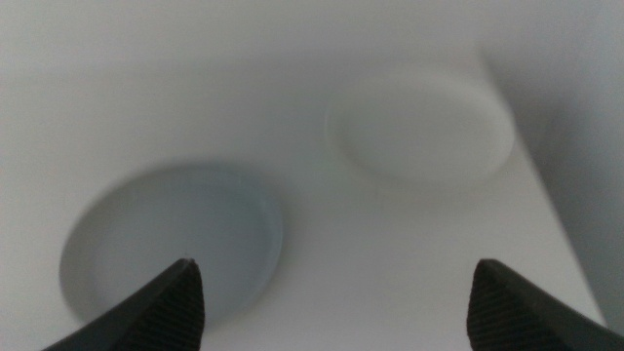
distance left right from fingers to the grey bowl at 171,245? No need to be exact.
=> left: 0.13 meters
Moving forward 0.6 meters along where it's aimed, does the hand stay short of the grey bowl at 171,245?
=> no
